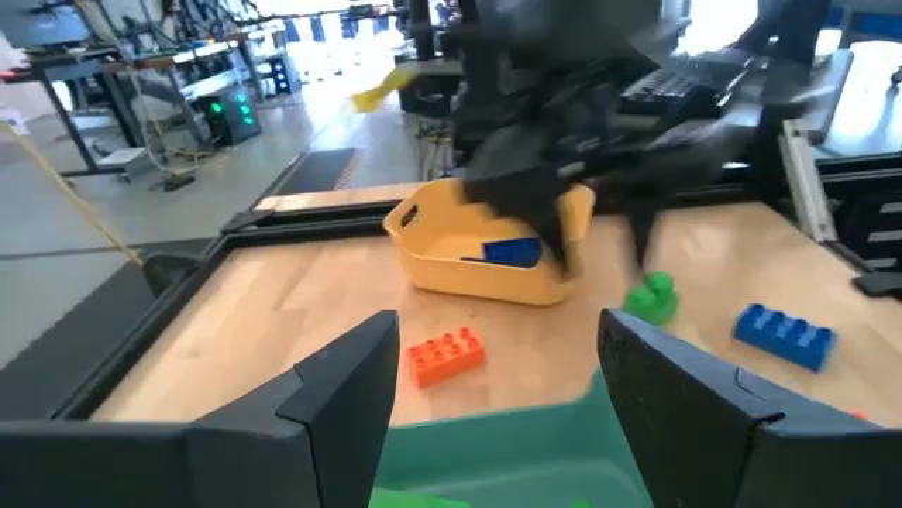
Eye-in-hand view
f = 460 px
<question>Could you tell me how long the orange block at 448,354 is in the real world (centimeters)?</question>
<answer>I'd say 6.2 centimeters.</answer>
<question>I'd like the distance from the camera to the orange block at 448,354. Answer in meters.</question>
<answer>0.385 meters, roughly.</answer>
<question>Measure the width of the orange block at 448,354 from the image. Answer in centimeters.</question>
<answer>That'd be about 3.2 centimeters.</answer>
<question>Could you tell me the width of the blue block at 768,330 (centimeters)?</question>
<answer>Something like 3.2 centimeters.</answer>
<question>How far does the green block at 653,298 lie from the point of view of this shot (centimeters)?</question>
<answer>The green block at 653,298 sits about 39.6 centimeters away.</answer>
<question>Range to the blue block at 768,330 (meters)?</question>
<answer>Its depth is about 0.367 meters.</answer>
